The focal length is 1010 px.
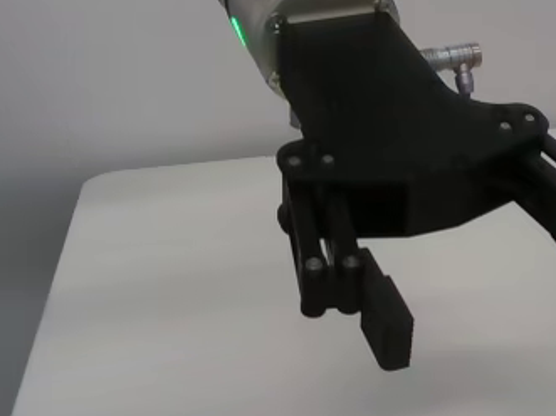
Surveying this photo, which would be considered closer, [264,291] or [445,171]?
[445,171]

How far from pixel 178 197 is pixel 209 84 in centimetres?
11.1

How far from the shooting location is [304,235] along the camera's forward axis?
0.325m

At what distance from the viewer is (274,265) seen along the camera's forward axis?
644 mm

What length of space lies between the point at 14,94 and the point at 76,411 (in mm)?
374

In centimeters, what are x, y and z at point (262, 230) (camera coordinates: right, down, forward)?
(-1.0, 1.5, 69.7)

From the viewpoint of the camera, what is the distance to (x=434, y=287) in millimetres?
595

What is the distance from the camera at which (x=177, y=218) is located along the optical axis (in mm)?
729

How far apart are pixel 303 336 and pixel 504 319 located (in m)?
0.112

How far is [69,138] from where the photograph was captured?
83.3cm

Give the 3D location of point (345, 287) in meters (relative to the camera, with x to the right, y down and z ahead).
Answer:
(0.021, 0.025, 0.315)

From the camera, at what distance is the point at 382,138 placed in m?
0.345

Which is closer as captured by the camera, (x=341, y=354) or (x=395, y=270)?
(x=341, y=354)

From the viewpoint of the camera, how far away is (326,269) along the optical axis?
315 mm

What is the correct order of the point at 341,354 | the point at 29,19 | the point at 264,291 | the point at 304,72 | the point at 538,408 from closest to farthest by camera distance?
the point at 304,72 < the point at 538,408 < the point at 341,354 < the point at 264,291 < the point at 29,19

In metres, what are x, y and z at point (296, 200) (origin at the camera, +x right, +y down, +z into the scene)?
(0.006, -0.002, 0.334)

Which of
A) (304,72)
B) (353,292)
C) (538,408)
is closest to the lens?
(353,292)

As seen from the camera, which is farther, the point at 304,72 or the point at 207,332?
the point at 207,332

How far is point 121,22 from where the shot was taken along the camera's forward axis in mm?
804

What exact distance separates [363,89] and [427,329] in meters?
0.224

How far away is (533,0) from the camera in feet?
2.710

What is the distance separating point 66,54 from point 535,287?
41.7 centimetres

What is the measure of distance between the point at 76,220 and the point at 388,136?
43.5cm
